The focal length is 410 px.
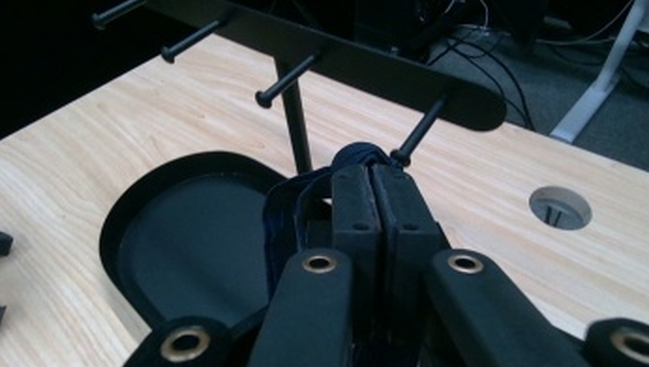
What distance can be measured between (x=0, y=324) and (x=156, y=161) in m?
0.191

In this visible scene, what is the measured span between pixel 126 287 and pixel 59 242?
10.0 centimetres

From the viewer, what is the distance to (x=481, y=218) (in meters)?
0.343

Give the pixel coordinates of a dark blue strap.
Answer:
(287, 212)

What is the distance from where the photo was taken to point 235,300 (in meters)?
0.310

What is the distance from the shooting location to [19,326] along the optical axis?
0.317m

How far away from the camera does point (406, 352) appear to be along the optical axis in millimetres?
96

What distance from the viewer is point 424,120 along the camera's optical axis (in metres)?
0.162

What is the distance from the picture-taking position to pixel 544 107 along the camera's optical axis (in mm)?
1443

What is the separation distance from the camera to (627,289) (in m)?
0.288

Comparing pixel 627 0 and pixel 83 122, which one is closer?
pixel 83 122

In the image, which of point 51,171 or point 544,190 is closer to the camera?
point 544,190

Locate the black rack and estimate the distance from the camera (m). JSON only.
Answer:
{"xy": [314, 40], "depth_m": 0.194}

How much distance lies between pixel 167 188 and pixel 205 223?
6.4 centimetres

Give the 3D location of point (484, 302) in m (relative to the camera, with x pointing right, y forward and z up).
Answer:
(0.025, 0.062, -0.018)

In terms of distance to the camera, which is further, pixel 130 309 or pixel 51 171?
pixel 51 171

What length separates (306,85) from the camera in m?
0.507

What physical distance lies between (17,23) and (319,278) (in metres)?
0.988

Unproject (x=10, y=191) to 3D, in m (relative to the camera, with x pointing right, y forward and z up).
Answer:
(-0.323, 0.425, -0.009)
